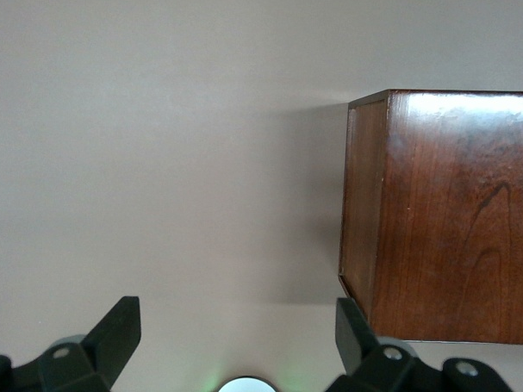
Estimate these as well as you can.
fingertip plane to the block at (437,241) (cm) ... 28
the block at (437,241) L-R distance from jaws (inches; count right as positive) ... 10
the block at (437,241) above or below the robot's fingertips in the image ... above
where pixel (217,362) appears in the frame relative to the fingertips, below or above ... below
